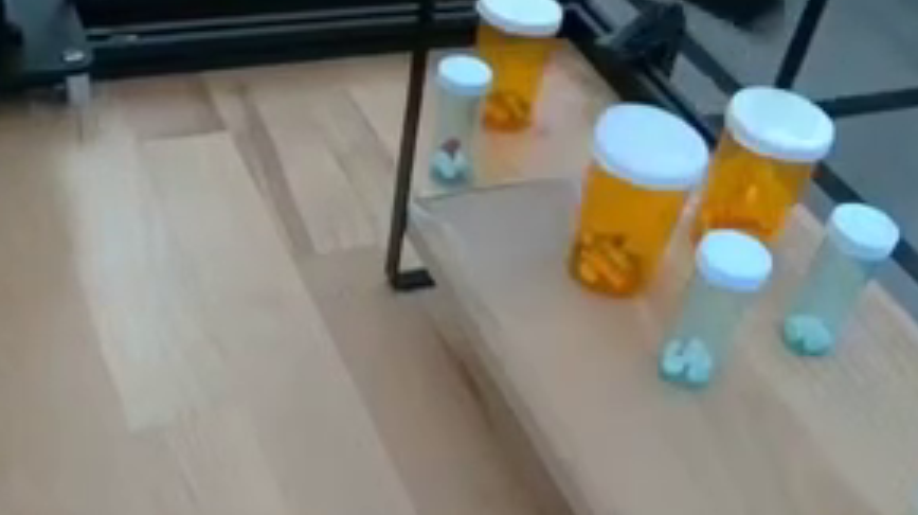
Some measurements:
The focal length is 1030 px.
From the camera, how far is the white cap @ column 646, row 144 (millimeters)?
The depth is 401 mm.

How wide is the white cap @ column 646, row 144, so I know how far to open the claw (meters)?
Roughly 0.045 m.

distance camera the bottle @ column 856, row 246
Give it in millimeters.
Roughly 391 mm from the viewpoint.

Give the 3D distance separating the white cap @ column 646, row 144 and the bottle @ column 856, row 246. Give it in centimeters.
It's about 8.9 cm.

